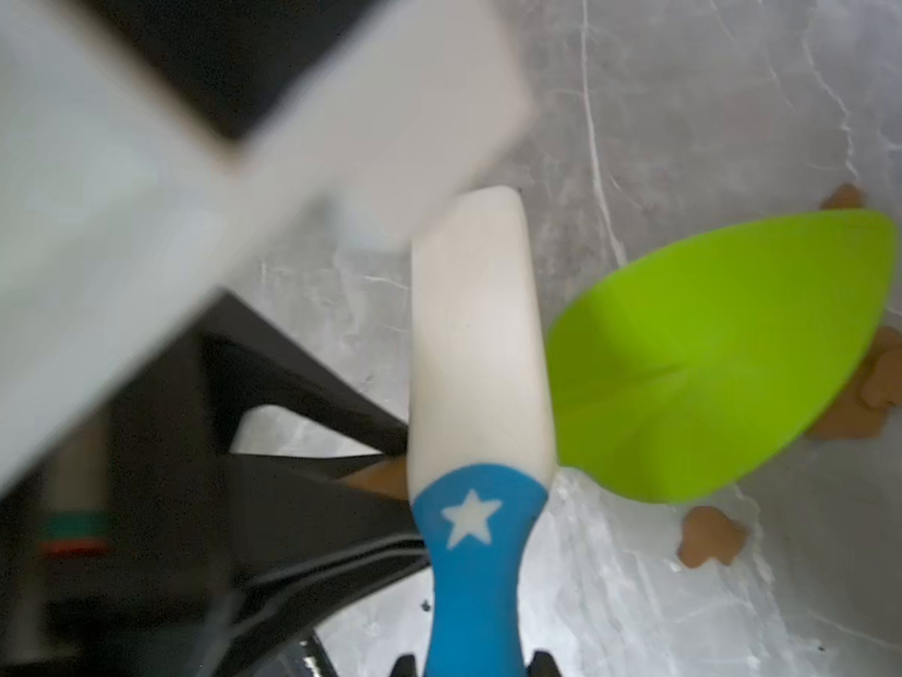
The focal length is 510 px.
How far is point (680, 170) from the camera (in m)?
0.27
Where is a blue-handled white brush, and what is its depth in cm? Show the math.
Pixel: (481, 424)
Endpoints: (415, 518), (536, 518)
Apparent size = 536 − 415 = 121 px
Physical size ≈ 2.6 cm
Distance from the camera = focal length × physical size / apparent size = 510 × 2.6 / 121 = 11.0 cm
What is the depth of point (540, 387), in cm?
11.8
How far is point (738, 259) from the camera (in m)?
0.15
